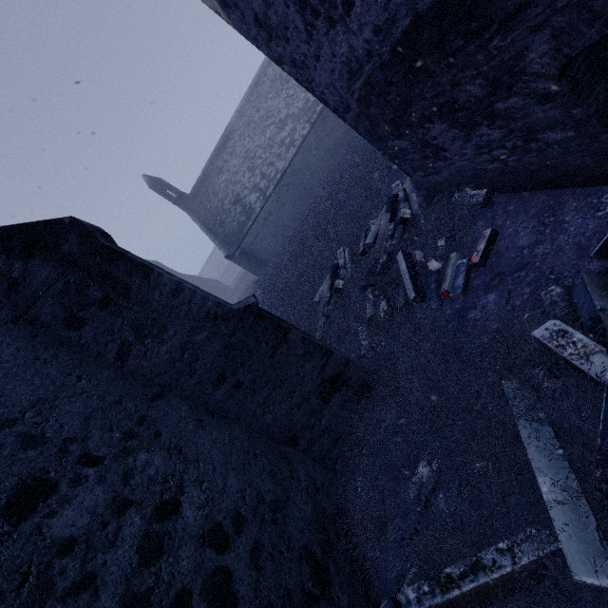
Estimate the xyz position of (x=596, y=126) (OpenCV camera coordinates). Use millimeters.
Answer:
(2374, -1440, 2471)

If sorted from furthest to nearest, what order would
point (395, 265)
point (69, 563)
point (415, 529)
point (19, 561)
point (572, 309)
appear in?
point (395, 265), point (415, 529), point (572, 309), point (69, 563), point (19, 561)

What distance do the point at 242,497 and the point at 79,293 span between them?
94.7 inches

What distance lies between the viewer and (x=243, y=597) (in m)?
2.00

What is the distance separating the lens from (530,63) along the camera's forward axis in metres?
2.31

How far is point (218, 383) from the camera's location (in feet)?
10.9

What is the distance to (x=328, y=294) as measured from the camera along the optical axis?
6.52 m

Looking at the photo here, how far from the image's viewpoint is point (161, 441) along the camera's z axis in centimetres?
262

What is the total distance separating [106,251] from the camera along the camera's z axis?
2938 mm

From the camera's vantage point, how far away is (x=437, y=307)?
156 inches

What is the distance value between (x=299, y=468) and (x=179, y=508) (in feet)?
4.78

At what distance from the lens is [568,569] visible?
64.4 inches

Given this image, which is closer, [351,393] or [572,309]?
[572,309]

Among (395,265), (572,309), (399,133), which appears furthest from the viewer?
(395,265)

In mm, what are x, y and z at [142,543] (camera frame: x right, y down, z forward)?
(-1019, 1517, 1923)

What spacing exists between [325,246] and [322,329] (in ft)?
16.4

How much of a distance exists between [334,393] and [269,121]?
26.3 meters

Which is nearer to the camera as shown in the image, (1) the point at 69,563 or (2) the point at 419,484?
(1) the point at 69,563

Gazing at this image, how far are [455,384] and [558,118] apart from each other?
2455mm

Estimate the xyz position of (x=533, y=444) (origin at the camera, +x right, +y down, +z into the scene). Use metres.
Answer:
(1.50, 0.92, 1.99)

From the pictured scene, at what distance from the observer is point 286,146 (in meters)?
23.1

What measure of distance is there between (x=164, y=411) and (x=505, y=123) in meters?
4.38
